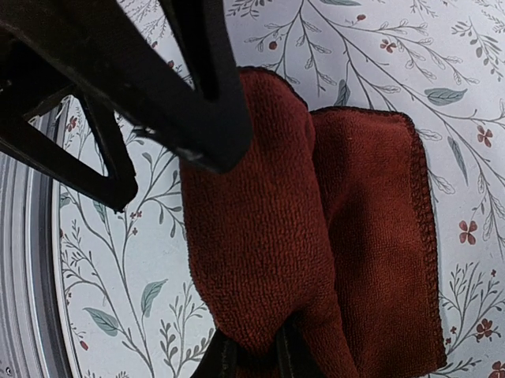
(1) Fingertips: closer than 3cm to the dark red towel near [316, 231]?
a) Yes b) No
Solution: b
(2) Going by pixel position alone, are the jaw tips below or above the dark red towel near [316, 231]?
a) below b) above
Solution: a
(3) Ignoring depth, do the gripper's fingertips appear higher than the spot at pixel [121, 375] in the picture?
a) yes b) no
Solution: a
